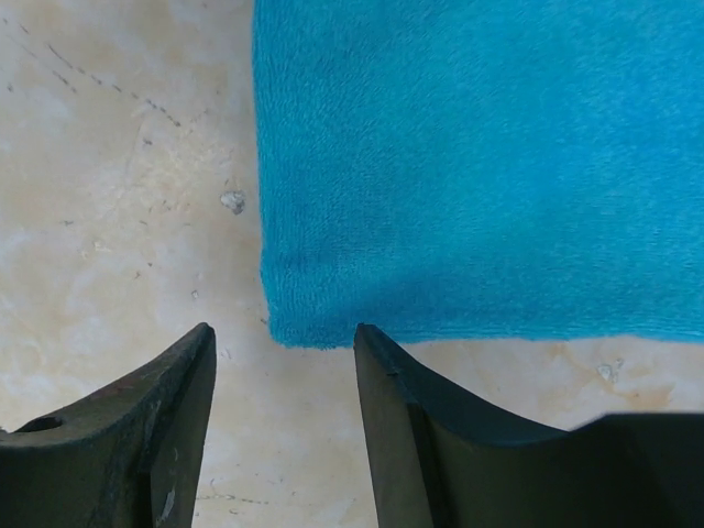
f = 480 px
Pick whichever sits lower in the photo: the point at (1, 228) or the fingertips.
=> the fingertips
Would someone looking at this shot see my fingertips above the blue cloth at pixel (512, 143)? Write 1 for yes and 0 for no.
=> 0
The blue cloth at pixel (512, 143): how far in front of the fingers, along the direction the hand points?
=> 52 mm
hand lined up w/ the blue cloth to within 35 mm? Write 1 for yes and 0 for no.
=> 0
